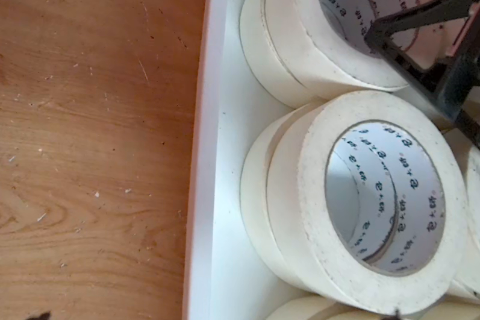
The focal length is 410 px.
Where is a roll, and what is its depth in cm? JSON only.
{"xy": [364, 179], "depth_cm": 28.2}
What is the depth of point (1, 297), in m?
0.218
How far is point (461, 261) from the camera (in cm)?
22.7
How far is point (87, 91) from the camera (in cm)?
26.0
